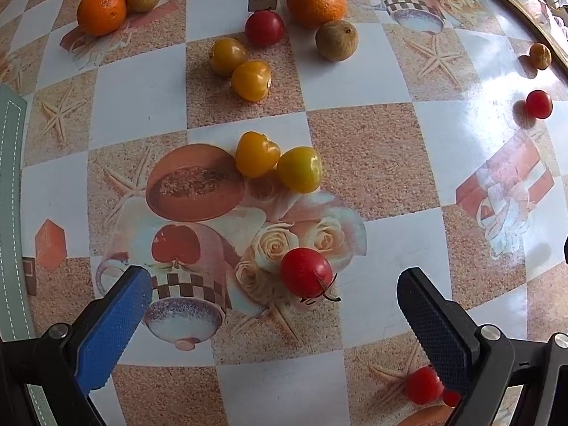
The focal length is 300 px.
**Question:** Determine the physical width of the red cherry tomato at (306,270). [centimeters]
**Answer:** About 2.4 centimeters, judging by the image.

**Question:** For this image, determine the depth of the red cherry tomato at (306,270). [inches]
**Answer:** Looks like 4.9 inches.

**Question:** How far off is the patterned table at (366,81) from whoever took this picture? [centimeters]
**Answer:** Looks like 16.2 centimeters.

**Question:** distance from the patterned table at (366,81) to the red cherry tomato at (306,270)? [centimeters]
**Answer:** That's roughly 11.4 centimeters.

